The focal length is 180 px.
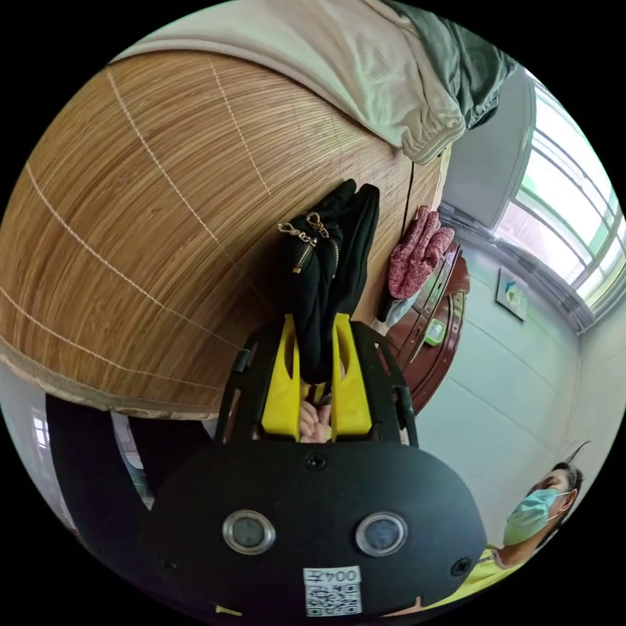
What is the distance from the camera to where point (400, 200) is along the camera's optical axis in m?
0.40

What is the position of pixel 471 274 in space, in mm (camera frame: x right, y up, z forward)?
(1561, 443, 1409)

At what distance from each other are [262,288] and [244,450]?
0.17 m

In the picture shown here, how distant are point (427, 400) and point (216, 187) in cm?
141.2

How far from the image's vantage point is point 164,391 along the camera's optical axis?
138mm

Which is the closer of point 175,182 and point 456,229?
point 175,182

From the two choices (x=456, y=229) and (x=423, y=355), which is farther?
(x=456, y=229)

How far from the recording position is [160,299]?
10.7 centimetres

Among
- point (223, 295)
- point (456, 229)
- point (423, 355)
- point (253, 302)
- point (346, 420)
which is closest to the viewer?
point (346, 420)

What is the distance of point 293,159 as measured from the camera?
0.442 feet

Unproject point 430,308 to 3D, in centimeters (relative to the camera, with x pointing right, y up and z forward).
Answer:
(82.1, 7.1, 117.0)

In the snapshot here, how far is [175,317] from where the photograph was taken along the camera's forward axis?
0.406 ft

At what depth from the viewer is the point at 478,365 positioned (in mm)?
1097

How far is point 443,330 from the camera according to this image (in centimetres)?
117.4

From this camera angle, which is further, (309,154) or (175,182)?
(309,154)

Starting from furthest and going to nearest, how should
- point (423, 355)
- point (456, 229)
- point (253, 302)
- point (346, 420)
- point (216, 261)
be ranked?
point (456, 229) > point (423, 355) > point (253, 302) > point (216, 261) > point (346, 420)

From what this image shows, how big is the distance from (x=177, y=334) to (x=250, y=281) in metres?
0.09

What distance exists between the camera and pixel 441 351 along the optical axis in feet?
3.73

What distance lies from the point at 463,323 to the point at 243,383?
172.9 cm

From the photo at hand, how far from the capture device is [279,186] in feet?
0.47

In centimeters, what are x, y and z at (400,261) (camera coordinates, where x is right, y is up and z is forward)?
(28.4, 19.1, 55.9)

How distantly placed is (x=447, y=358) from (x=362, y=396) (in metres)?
1.42

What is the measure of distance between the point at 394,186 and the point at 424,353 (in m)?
1.16
